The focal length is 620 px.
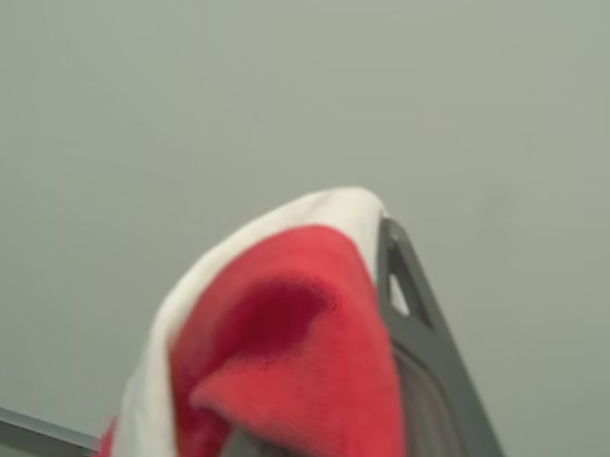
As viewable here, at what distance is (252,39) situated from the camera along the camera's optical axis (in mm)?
613

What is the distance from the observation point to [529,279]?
0.593m

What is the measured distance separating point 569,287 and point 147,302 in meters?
0.453

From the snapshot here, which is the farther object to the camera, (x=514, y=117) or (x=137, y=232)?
(x=137, y=232)

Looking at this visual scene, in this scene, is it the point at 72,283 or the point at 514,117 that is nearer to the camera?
the point at 514,117

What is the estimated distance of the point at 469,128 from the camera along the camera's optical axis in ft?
1.895

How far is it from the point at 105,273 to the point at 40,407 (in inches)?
8.54

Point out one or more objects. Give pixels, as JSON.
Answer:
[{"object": "cloth", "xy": [291, 337]}]

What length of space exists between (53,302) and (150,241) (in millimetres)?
158

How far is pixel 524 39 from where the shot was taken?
54.9cm

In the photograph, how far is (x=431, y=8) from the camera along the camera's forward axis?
0.563 m

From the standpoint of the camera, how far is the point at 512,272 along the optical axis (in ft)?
1.955

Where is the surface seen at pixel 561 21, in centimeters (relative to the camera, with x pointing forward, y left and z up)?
(53.7, -22.8, 18.4)

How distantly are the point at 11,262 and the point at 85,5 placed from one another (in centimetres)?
31.4

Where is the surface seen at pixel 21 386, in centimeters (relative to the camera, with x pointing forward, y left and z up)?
(79.6, 35.5, -19.9)

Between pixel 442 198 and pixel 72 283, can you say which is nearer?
pixel 442 198

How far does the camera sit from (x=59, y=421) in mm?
795

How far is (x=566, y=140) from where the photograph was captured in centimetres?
55.7
